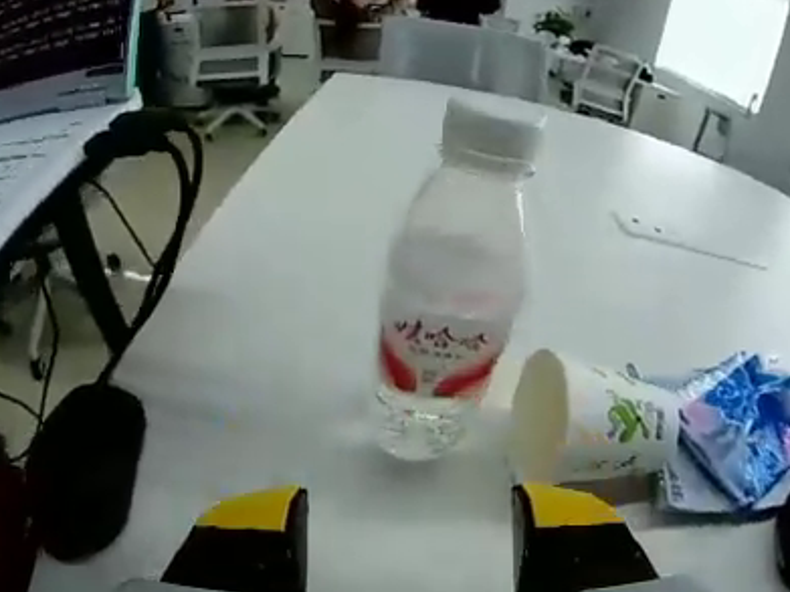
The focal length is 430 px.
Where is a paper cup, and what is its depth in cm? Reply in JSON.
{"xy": [588, 423], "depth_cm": 17.6}
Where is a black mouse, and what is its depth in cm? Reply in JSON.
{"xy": [81, 467], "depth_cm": 15.4}
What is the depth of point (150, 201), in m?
1.720
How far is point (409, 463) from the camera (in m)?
0.215
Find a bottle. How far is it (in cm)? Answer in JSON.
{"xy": [453, 285], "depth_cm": 13.7}
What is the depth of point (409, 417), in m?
0.187
